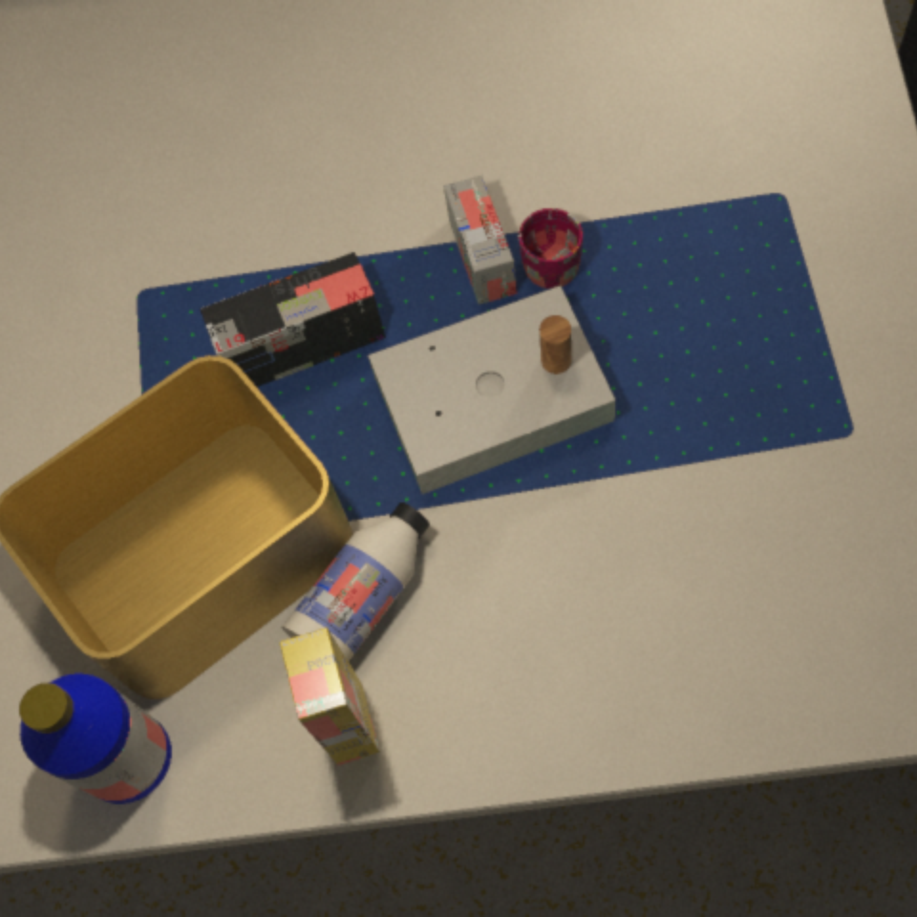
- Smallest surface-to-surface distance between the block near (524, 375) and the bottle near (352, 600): 2.4 centimeters
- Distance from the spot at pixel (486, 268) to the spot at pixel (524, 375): 10.0 centimeters
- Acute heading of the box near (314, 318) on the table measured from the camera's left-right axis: 22 deg
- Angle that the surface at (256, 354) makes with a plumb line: 0 deg
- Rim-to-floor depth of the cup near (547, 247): 4.7 centimeters
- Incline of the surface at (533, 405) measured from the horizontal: 0 deg
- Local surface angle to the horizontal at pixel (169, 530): 0 deg
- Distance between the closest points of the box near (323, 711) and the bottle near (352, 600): 0.8 centimeters
